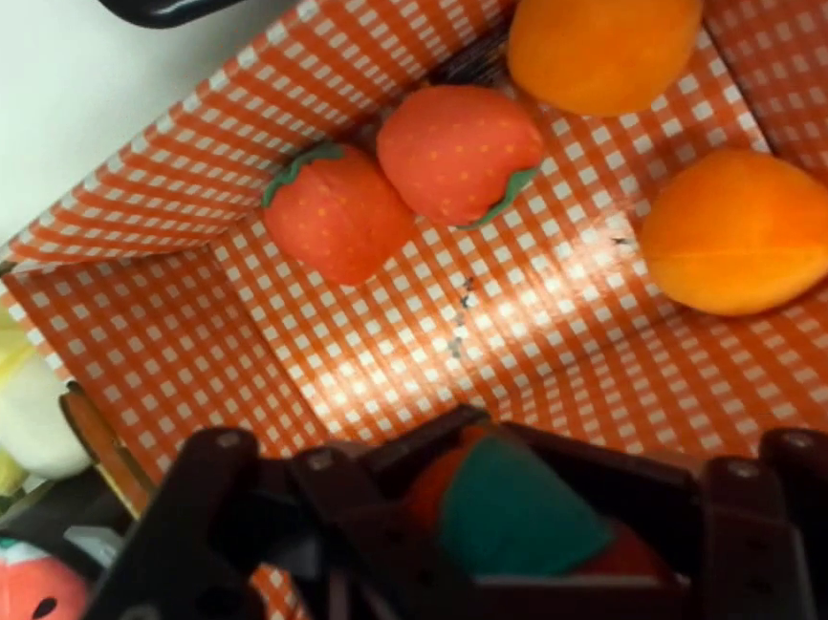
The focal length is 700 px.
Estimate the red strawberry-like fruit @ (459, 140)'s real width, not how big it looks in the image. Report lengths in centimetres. About 5.0 cm across.
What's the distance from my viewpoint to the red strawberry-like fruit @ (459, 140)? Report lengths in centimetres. 22.8 cm.
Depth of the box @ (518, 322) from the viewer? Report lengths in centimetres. Estimated at 29.4 cm.
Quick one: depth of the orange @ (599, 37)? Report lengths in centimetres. Approximately 20.7 cm.
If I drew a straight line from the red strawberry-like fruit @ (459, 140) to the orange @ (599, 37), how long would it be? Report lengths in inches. That's roughly 2.0 in.
